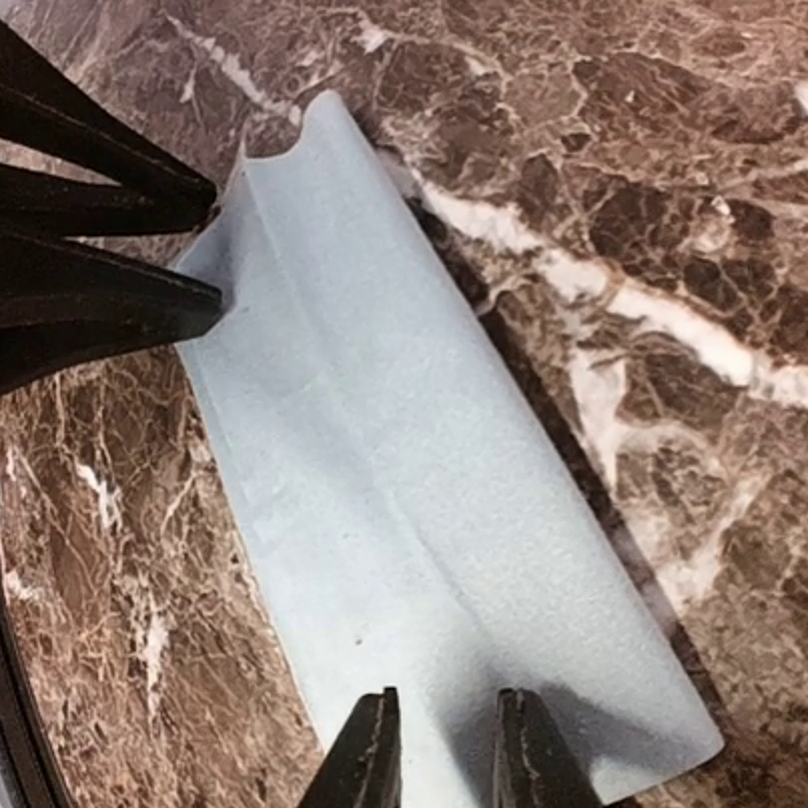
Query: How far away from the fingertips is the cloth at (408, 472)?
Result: About 1.6 inches straight-line.
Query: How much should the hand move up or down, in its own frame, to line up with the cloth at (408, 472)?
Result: Go 0.9 inches up.
